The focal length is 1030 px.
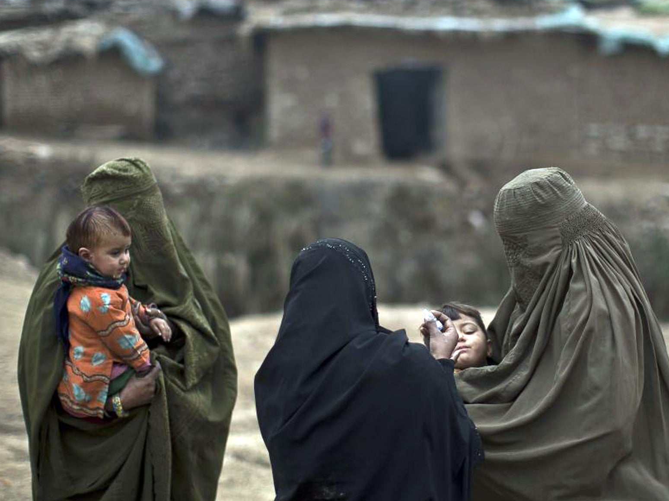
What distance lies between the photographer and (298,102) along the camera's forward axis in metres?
15.3

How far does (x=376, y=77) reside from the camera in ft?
56.0

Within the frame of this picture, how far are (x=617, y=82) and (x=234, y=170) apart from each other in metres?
6.01

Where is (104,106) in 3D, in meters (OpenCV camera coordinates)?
(-3.46, -2.17, 15.52)

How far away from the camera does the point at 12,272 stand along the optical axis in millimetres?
9786

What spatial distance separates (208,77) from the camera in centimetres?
1707

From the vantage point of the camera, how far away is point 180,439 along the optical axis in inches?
141

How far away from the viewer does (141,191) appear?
11.9ft

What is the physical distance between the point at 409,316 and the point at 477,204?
5.35 metres

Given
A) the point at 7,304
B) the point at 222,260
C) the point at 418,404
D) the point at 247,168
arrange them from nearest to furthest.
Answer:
the point at 418,404, the point at 7,304, the point at 222,260, the point at 247,168

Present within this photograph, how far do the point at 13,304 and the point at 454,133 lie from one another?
28.9 ft

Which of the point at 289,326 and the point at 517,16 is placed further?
the point at 517,16

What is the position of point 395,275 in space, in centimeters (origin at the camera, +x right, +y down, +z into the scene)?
(79, 32, 1334)

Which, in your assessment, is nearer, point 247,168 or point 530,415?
point 530,415

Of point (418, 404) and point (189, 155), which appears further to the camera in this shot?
point (189, 155)

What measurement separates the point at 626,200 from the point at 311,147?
460cm

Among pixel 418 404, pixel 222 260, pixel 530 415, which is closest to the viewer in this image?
pixel 418 404

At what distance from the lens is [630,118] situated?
1579cm

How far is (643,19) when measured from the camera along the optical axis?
55.1 ft

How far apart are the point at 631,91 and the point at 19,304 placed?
1047cm

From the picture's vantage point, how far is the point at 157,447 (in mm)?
3461

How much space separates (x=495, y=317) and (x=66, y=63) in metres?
12.7

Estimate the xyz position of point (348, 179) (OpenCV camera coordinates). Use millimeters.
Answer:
(195, -992, 14370)
